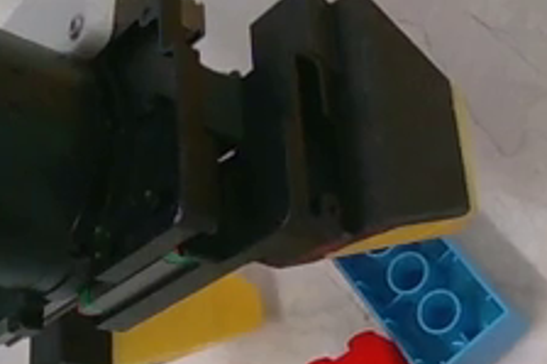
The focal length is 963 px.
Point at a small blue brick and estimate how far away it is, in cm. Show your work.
Pixel: (428, 311)
Edge pixels: (389, 334), (476, 263)
Span in the image = √((476 - 389)² + (334 - 263)²) = 112 px
Real span ≈ 3.3 cm
Distance from the camera = focal length × real span / span in the image = 963 × 3.3 / 112 = 28.4 cm
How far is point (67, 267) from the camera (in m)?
0.209
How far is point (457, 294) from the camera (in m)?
0.283
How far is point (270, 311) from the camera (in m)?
0.331
